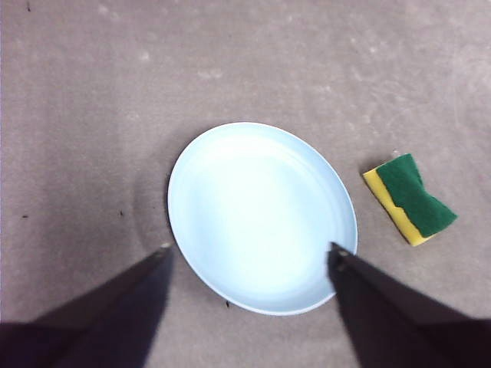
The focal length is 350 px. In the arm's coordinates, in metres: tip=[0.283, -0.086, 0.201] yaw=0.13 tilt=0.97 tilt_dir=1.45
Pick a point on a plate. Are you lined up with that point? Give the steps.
Plate: pixel (259, 206)
Going straight down, the gripper lands at: (171, 338)
Gap right in the image ≈ 0.075 m
Gap up in the image ≈ 0.128 m
Image right, in the arm's axes = (cos(yaw), sin(yaw)) = (cos(0.13), sin(0.13)) = (0.992, 0.130)
Image up, in the arm's axes = (-sin(yaw), cos(yaw)) = (-0.130, 0.992)
Move = gap right × image right + gap up × image up = 0.075 × (0.992, 0.130) + 0.128 × (-0.130, 0.992) = (0.058, 0.137) m
Goal = tip + move = (0.283, -0.086) + (0.058, 0.137) = (0.341, 0.051) m
Distance to move = √(0.058² + 0.137²) = 0.149 m
Lined up (within 0.02 m)? 0.149 ≥ 0.02, so no
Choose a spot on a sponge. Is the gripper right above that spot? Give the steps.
Sponge: pixel (420, 216)
Going straight down, the gripper lands at: (171, 338)
Gap right in the image ≈ 0.270 m
Gap up in the image ≈ 0.140 m
Image right, in the arm's axes = (cos(yaw), sin(yaw)) = (cos(0.13), sin(0.13)) = (0.992, 0.130)
Image up, in the arm's axes = (-sin(yaw), cos(yaw)) = (-0.130, 0.992)
Move = gap right × image right + gap up × image up = 0.270 × (0.992, 0.130) + 0.140 × (-0.130, 0.992) = (0.250, 0.174) m
Goal = tip + move = (0.283, -0.086) + (0.250, 0.174) = (0.533, 0.088) m
Distance to move = √(0.250² + 0.174²) = 0.305 m
Lined up (within 0.02 m)? 0.305 ≥ 0.02, so no
